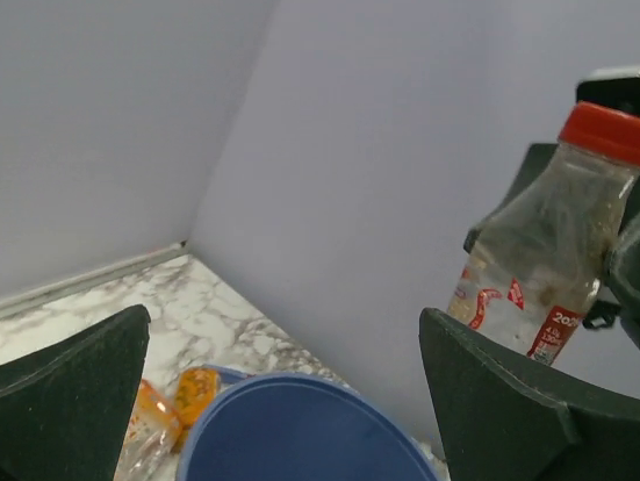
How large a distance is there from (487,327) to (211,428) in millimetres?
250

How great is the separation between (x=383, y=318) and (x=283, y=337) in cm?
20.4

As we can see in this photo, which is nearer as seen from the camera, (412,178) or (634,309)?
(634,309)

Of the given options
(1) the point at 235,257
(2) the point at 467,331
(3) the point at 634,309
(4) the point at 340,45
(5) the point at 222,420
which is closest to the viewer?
(2) the point at 467,331

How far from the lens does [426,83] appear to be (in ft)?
2.472

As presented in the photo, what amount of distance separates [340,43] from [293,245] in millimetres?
386

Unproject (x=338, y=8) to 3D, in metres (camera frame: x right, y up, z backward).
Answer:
(0.031, 0.394, -0.789)

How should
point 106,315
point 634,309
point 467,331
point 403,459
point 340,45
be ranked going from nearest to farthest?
point 467,331 → point 634,309 → point 403,459 → point 106,315 → point 340,45

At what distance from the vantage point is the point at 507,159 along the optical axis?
72.6cm

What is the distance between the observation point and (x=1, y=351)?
60.5cm

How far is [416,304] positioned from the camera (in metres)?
0.843

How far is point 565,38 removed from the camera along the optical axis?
659mm

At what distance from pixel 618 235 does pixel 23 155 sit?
652 millimetres

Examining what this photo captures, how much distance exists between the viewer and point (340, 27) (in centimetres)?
79.5

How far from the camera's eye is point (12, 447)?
76 millimetres

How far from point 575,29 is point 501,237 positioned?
1.885ft

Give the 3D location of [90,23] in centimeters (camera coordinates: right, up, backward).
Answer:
(-28.4, 26.8, -55.9)

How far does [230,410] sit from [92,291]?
0.498 m

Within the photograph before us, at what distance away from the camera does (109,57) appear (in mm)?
609

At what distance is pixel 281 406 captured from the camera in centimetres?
44.4

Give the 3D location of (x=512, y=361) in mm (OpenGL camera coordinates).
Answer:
(41, -26, -97)

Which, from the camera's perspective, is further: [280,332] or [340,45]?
[280,332]
